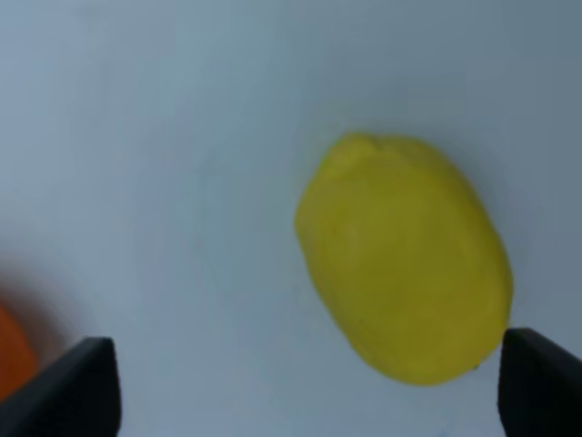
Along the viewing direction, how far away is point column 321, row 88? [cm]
19.2 cm
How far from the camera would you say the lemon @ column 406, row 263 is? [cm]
15.9 cm
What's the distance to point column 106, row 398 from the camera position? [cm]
11.5 cm
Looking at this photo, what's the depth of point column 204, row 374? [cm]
22.5 cm
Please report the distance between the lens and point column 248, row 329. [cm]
22.0 cm
